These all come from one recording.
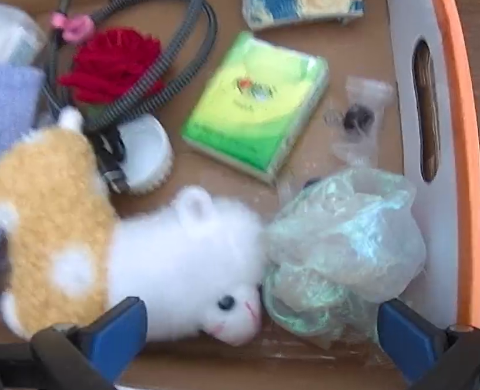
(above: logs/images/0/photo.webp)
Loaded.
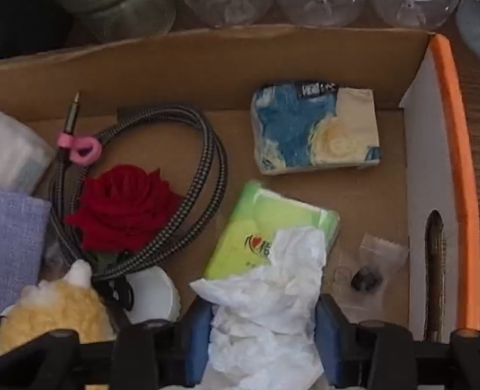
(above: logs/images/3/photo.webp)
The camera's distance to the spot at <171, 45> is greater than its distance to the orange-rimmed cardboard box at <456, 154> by 56 mm.
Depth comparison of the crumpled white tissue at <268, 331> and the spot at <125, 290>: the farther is the spot at <125, 290>.
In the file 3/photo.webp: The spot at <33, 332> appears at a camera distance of 168 mm.
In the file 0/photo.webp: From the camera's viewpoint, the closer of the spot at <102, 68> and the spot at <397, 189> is the spot at <397, 189>.
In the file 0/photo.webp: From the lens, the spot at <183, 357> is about 183 mm away.
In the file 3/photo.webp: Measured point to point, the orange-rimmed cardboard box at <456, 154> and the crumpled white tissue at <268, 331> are 100 mm apart.
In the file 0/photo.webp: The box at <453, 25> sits 147 mm from the camera.
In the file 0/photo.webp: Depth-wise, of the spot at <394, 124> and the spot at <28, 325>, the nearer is the spot at <28, 325>.
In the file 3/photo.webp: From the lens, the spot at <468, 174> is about 151 mm away.
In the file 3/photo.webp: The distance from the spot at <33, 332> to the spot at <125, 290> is 55 mm.
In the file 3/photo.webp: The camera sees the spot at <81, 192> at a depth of 255 mm.
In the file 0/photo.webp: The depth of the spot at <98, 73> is 214 mm.
